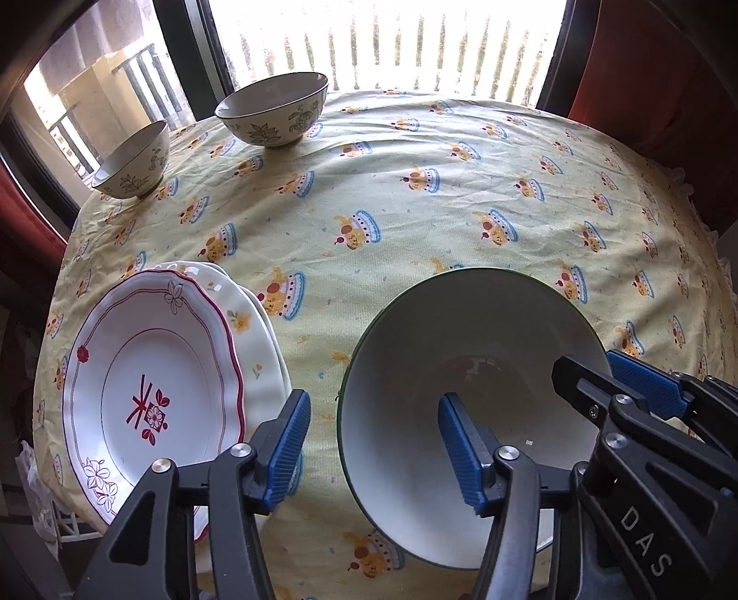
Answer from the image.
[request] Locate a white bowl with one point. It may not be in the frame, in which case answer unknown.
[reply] (x=471, y=369)
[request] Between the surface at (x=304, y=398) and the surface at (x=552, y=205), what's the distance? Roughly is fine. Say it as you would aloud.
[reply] Twenty-nine centimetres
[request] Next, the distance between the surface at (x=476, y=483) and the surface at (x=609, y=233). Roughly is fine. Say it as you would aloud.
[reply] Thirty-one centimetres
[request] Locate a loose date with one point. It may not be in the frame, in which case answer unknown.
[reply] unknown
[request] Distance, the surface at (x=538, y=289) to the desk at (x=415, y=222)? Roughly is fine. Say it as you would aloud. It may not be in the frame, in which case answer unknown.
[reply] Thirteen centimetres
